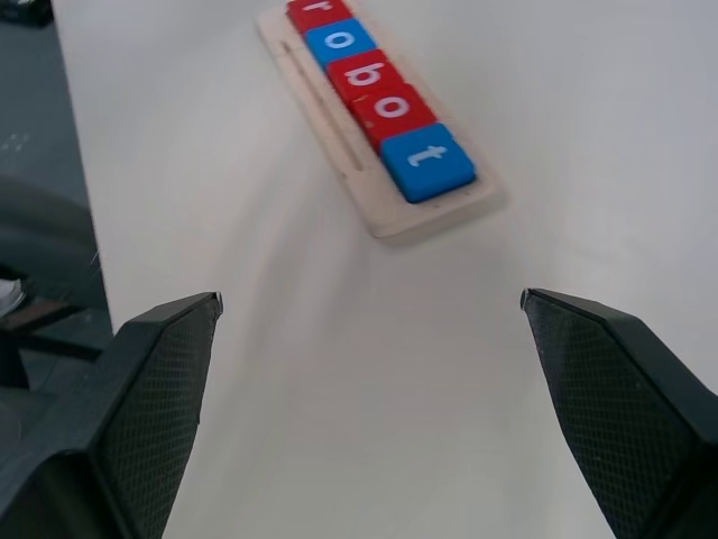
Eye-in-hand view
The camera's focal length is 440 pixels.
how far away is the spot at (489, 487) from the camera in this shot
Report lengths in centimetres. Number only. 13.9
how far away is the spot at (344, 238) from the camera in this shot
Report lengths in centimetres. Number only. 19.6
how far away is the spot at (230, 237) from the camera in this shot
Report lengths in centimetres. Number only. 20.4
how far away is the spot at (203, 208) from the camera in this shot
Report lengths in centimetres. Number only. 21.3
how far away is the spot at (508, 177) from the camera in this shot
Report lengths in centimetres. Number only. 19.7
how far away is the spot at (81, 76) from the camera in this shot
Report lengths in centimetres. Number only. 28.0
